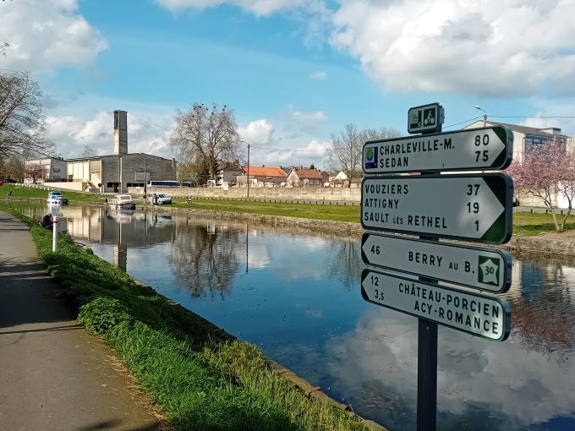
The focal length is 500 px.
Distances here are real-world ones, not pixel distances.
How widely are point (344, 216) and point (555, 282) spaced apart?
24848 mm

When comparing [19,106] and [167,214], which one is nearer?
[19,106]

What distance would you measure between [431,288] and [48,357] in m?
5.54

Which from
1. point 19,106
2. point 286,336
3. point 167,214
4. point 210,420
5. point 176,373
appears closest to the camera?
point 210,420

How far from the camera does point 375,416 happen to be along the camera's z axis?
7.17 meters

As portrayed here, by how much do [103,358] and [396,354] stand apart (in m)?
5.71

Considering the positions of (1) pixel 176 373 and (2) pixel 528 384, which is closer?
(1) pixel 176 373

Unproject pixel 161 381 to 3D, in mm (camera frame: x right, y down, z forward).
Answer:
(-1394, 1833, 5555)

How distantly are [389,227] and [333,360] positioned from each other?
22.3 feet

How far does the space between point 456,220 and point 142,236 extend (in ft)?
101

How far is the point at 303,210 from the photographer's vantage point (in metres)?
49.3

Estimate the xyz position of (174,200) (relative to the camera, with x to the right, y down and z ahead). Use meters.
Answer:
(-17.04, -2.24, 75.72)

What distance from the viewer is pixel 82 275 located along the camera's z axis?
12044 millimetres

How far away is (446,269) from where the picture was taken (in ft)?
9.35

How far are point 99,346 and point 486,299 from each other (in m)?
6.07

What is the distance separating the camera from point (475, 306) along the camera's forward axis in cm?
267

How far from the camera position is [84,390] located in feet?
18.1

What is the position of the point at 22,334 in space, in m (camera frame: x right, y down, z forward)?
(-3.99, 1.79, 7.60)

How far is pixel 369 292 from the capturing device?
343cm

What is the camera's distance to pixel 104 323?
7877 mm

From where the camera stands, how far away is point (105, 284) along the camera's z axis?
468 inches

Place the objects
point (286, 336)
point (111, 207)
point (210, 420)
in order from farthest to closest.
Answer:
point (111, 207)
point (286, 336)
point (210, 420)

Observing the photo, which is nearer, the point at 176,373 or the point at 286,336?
the point at 176,373
